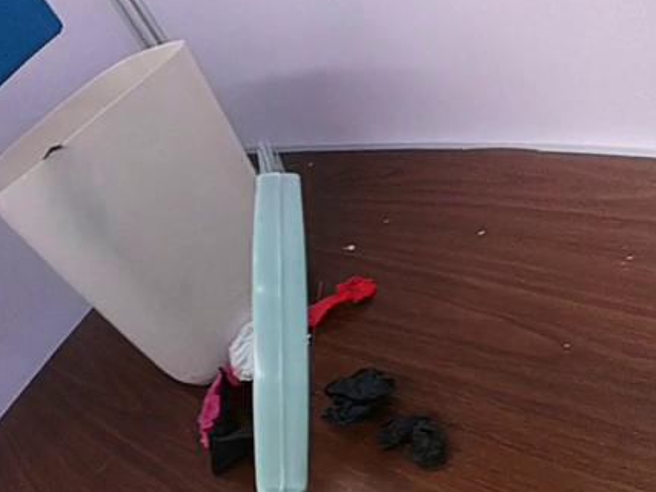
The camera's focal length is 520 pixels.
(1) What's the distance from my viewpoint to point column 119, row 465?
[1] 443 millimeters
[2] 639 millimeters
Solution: 1
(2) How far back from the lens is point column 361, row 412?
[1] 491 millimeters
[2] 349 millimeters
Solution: 2
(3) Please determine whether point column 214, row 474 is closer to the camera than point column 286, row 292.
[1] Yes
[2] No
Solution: 2
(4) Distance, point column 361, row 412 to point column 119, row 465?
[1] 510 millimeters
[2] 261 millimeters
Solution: 2
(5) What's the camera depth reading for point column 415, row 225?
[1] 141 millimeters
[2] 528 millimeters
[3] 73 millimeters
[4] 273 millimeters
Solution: 2
